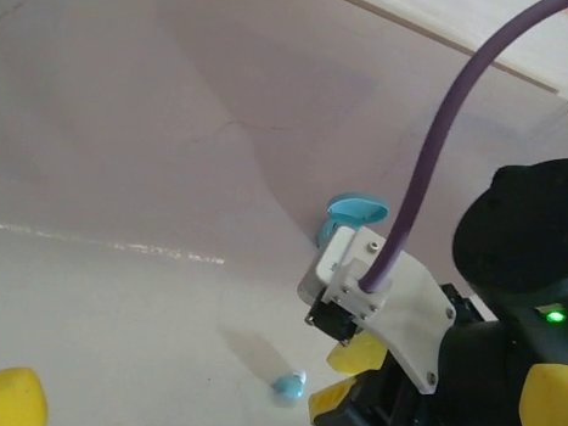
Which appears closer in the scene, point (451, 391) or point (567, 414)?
point (567, 414)

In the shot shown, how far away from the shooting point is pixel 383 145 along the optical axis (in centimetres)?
56.5

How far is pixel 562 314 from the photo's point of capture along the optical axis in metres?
0.144

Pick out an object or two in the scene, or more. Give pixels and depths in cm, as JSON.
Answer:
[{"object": "light blue charging case", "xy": [355, 214], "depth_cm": 45.0}]

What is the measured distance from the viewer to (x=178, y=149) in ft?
1.373

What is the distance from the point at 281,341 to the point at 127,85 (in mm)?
261

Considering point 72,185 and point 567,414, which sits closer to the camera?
point 567,414

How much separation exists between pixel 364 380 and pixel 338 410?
0.067ft

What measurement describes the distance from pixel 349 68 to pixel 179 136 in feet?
0.920

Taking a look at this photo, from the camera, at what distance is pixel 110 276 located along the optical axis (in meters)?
0.335

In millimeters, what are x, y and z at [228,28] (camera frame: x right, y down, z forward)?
(-63, -207, 533)

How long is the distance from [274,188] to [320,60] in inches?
8.68

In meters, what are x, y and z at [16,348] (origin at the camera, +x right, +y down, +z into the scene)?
(-0.164, 0.083, 0.287)

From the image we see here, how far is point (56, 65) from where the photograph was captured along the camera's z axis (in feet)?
1.316

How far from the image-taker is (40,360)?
11.40 inches

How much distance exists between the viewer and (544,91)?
2.895 ft

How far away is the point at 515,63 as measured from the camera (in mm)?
884

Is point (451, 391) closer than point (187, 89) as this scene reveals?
Yes
